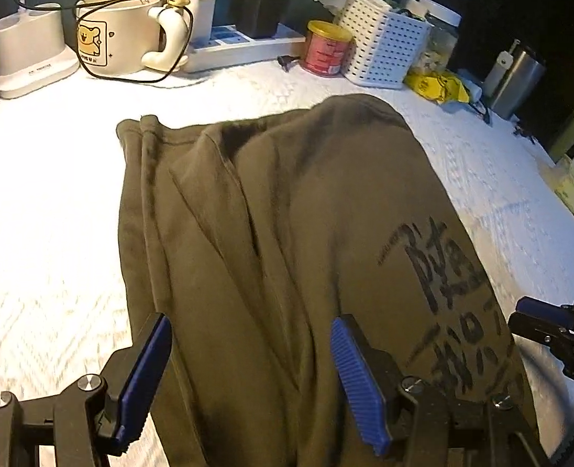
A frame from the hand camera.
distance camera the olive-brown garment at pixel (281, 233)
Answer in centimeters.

Somewhere near 20.0 cm.

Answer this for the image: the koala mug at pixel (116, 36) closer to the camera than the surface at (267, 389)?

Nope.

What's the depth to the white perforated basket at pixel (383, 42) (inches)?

Roughly 13.0 in from the viewpoint.

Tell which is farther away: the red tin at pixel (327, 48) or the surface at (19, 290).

I'd go with the red tin at pixel (327, 48).

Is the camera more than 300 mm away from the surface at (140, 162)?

Nope.

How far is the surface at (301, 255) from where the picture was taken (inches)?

The surface at (301, 255) sits about 7.7 in away.

